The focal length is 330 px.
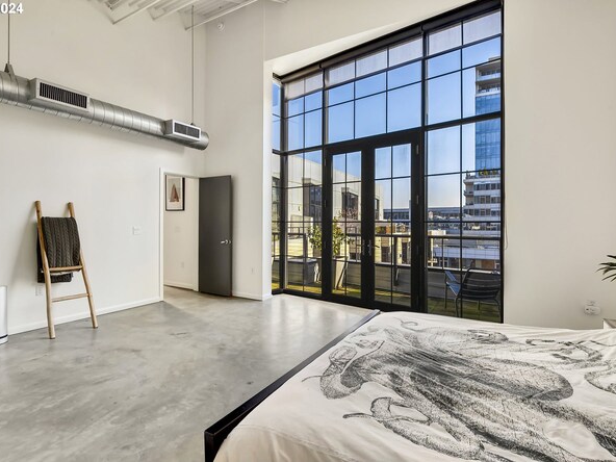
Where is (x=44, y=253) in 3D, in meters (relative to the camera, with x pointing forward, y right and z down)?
(3.79, -3.06, 0.26)

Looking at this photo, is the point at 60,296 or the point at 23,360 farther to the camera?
the point at 60,296

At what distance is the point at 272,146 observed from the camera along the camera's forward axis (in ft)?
18.4

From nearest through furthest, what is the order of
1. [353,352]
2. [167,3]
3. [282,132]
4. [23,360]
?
1. [353,352]
2. [23,360]
3. [167,3]
4. [282,132]

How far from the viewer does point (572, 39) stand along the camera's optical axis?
3251 mm

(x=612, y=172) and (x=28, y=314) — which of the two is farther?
(x=28, y=314)

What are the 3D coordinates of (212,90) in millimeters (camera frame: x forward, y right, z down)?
(5837, -1706, -2526)

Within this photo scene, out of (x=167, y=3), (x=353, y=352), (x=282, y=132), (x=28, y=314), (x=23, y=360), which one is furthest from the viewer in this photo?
(x=282, y=132)

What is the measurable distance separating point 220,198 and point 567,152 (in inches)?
189

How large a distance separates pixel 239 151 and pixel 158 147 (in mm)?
1265

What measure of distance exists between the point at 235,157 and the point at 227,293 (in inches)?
93.1

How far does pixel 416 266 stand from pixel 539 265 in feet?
4.58

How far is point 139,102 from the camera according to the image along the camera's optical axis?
491 centimetres

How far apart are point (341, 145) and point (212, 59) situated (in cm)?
289

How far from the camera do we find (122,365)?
2.91 m

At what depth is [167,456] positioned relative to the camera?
179cm

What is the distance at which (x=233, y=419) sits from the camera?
3.71ft

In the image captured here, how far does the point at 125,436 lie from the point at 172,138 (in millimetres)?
4095

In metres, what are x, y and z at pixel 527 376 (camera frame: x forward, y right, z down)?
(1.34, 0.90, 0.60)

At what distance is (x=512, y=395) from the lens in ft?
3.90

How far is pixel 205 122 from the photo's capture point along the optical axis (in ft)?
19.4

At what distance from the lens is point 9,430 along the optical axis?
6.53 feet

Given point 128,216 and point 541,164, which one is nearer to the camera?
point 541,164
